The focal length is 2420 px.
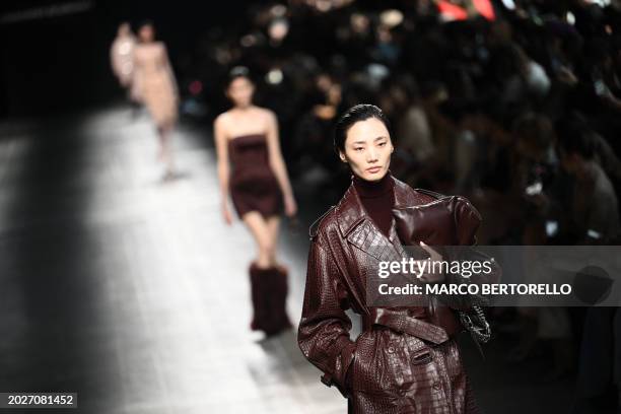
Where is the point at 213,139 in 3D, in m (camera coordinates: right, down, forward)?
(-1.32, -0.92, 32.94)

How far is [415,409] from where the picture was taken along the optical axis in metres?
6.98

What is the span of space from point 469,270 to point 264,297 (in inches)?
314

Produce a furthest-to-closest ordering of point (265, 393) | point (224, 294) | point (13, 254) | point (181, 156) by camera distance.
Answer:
1. point (181, 156)
2. point (13, 254)
3. point (224, 294)
4. point (265, 393)

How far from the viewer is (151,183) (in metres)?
27.1

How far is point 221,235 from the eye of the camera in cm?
2073

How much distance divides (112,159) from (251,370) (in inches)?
693

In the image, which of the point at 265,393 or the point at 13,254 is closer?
the point at 265,393

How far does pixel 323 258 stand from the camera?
23.4 feet

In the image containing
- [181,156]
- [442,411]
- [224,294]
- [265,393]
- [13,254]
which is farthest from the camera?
[181,156]

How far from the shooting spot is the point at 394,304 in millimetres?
6988

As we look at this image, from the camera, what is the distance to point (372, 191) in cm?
715

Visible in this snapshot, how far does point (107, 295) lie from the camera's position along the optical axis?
688 inches

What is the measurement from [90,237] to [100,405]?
912 centimetres

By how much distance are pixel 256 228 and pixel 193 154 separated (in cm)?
1586

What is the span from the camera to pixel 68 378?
45.1ft

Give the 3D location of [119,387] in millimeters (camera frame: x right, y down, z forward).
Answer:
(-1052, 991, 13328)

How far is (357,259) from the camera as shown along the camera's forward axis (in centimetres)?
703

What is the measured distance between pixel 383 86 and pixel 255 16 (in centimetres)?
1834

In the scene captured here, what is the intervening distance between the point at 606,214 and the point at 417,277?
5.01m

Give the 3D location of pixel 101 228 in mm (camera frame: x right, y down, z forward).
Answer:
(-1938, 203, 22516)

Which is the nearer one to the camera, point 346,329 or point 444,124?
point 346,329
